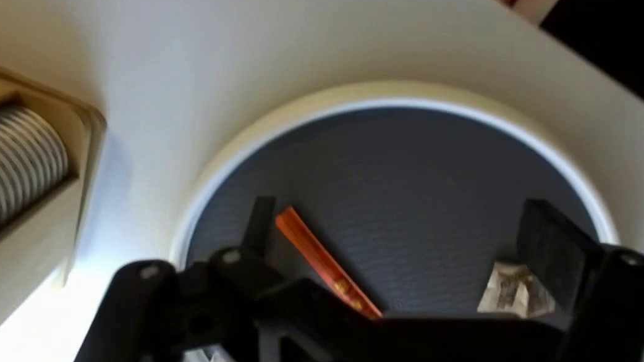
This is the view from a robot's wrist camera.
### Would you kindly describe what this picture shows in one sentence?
A black gripper is above a round, dark grey surface with a pale rim, on which lie a slim orange item and a small, crumpled-looking silvery and brown piece.

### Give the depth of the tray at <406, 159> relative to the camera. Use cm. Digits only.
40

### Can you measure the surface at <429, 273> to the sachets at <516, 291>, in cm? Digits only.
9

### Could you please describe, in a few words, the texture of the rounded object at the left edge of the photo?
Ridged with parallel lines

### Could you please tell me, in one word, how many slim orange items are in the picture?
One

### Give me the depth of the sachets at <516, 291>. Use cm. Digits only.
45

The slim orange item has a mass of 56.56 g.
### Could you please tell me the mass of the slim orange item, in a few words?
56.56 g

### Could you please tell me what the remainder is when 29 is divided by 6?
The remainder is 5.

